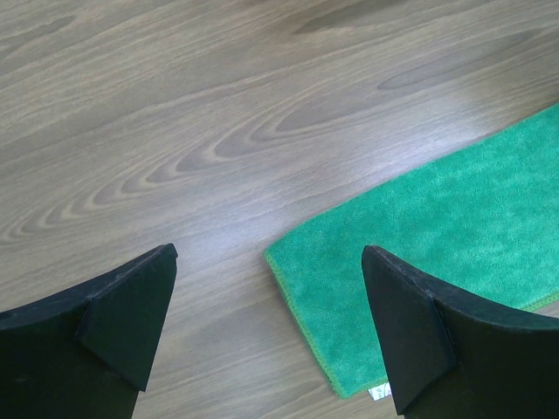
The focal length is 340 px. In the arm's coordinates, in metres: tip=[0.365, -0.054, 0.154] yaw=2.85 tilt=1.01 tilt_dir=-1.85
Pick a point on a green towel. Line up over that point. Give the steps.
Green towel: pixel (470, 217)
Going straight down, the gripper lands at: (279, 253)
Gap right in the picture ~ 0.160 m
Gap up in the picture ~ 0.028 m
Picture right, in the arm's axes = (cos(yaw), sin(yaw)) = (cos(2.85), sin(2.85)) = (-0.958, 0.287)
Picture up, in the arm's axes = (-sin(yaw), cos(yaw)) = (-0.287, -0.958)
Move = gap right * picture right + gap up * picture up = 0.160 * (-0.958, 0.287) + 0.028 * (-0.287, -0.958) = (-0.161, 0.019) m
Goal = tip + move = (0.365, -0.054) + (-0.161, 0.019) = (0.204, -0.035) m
Length of the move = sqrt((-0.161)**2 + 0.019**2) = 0.162 m
Lined up before moving (within 0.02 m)? 0.162 >= 0.02, so no
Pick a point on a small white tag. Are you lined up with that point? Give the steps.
Small white tag: pixel (379, 392)
Going straight down, the gripper lands at: (279, 253)
Gap right in the picture ~ 0.081 m
Gap up in the picture ~ -0.114 m
Picture right, in the arm's axes = (cos(yaw), sin(yaw)) = (cos(2.85), sin(2.85)) = (-0.958, 0.287)
Picture up, in the arm's axes = (-sin(yaw), cos(yaw)) = (-0.287, -0.958)
Move = gap right * picture right + gap up * picture up = 0.081 * (-0.958, 0.287) + (-0.114) * (-0.287, -0.958) = (-0.045, 0.132) m
Goal = tip + move = (0.365, -0.054) + (-0.045, 0.132) = (0.320, 0.078) m
Length of the move = sqrt((-0.045)**2 + 0.132**2) = 0.139 m
Lined up (within 0.02 m)? 0.139 >= 0.02, so no
